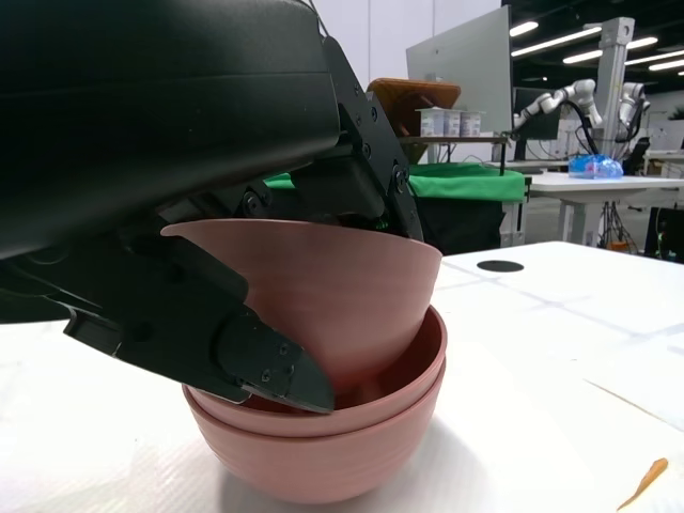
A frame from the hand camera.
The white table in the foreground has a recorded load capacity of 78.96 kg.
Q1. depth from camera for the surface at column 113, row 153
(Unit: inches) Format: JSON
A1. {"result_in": 2.4}

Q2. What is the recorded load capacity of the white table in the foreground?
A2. The recorded load capacity of the white table is 78.96 kg.

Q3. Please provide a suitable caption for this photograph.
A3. A black robotic gripper handles a stack of pink bowls on a white table in a robotics workspace.

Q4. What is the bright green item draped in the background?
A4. It is a piece of green cloth.

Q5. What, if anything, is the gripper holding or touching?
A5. The gripper is grasping the uppermost pink bowl of a stack.

